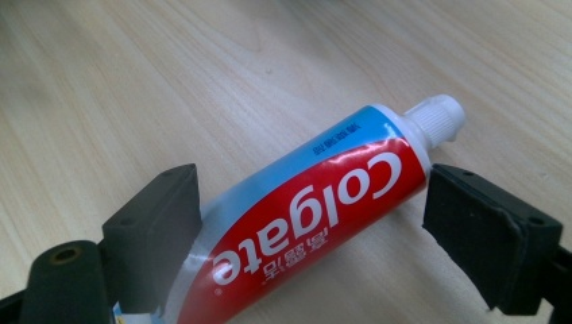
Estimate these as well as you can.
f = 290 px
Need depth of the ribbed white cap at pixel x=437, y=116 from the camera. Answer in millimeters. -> 112 mm
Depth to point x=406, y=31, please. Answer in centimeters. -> 15 cm
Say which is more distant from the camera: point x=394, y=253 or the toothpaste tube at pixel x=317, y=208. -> Point x=394, y=253
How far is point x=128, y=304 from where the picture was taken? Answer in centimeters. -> 6 cm
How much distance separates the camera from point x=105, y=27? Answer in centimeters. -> 18 cm
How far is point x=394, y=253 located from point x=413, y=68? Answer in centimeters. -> 9 cm
